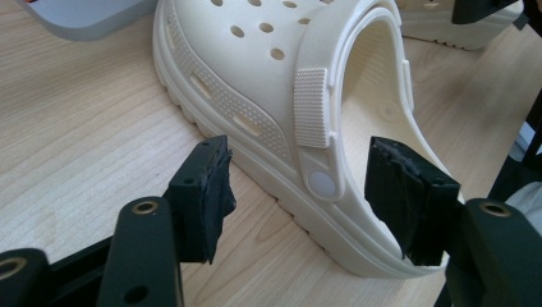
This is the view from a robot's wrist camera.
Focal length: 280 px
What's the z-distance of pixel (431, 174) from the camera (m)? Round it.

0.08 meters

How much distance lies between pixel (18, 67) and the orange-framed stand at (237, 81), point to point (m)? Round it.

not in this picture

